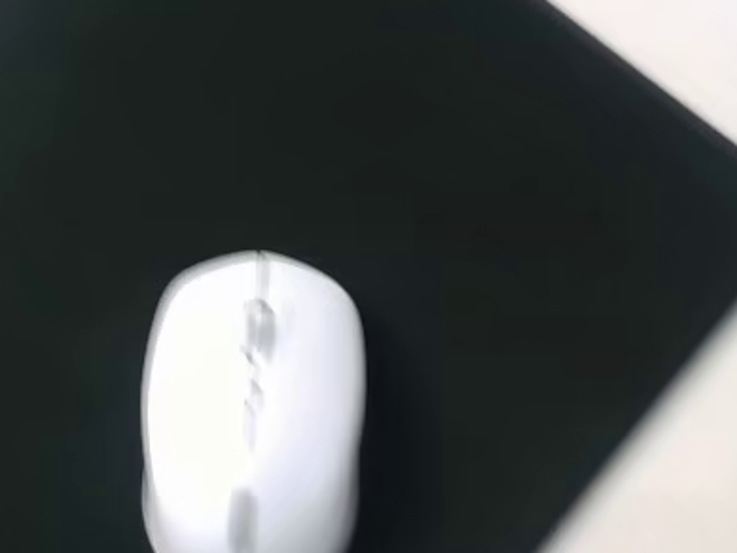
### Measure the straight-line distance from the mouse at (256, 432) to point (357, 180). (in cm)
9.0 centimetres

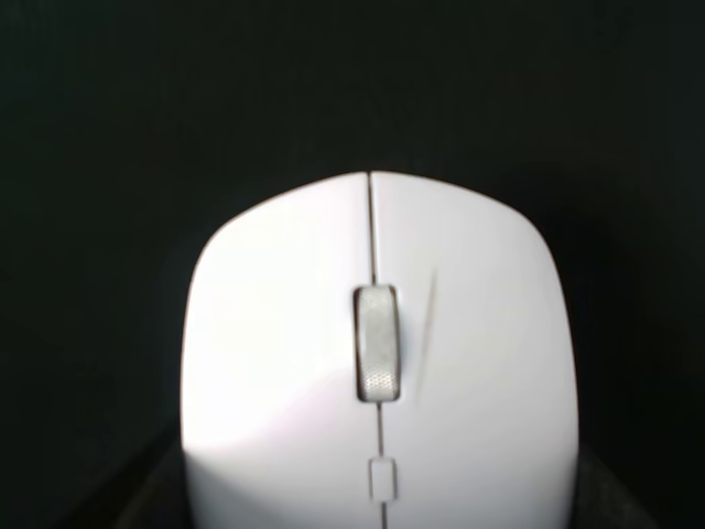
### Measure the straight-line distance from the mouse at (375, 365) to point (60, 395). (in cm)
8.4 centimetres

